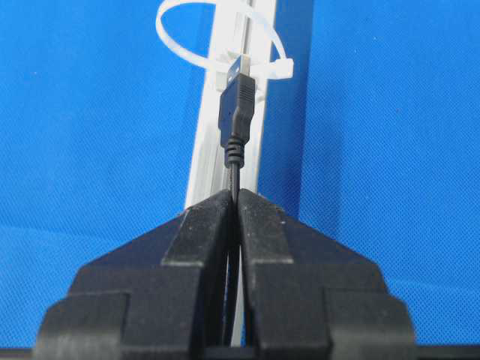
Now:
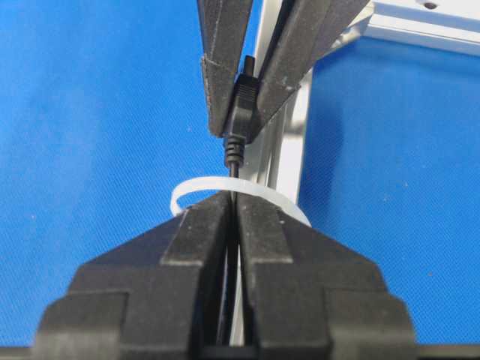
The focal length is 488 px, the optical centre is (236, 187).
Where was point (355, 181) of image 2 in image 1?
[330, 39]
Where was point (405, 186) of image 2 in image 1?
[375, 42]
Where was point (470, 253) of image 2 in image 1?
[434, 95]
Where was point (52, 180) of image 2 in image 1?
[56, 46]
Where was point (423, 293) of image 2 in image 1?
[391, 128]
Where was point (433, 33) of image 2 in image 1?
out of view
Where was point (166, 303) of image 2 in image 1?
on the gripper
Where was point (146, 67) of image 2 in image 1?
out of view
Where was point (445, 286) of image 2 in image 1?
[411, 122]
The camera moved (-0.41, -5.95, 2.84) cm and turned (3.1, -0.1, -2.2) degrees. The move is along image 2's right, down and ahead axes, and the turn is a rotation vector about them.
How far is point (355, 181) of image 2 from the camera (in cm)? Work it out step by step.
Match in image 1: (330, 39)
Lens distortion: small
Corrected for the turn = (330, 39) rotated by (-3.1, 0.1, 2.2) degrees = (335, 71)
Parallax in y = 71 - 181 = -110 px
Pixels from centre = 71 - 187 = -116 px
Depth = (focal length × move down - pixels from centre × move ahead) / parallax = (488 × (-5.95) - (-116) × 2.84) / (-110) = (-2903.6 - (-329.44)) / (-110) = -2574.16 / (-110) = 23.4 cm
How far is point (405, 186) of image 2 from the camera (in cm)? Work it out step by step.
Match in image 1: (375, 42)
Lens distortion: small
Corrected for the turn = (375, 42) rotated by (-3.1, 0.1, 2.2) degrees = (379, 76)
Parallax in y = 76 - 186 = -110 px
Pixels from centre = 76 - 187 = -111 px
Depth = (focal length × move down - pixels from centre × move ahead) / parallax = (488 × (-5.95) - (-111) × 2.84) / (-110) = (-2903.6 - (-315.24)) / (-110) = -2588.36 / (-110) = 23.5 cm
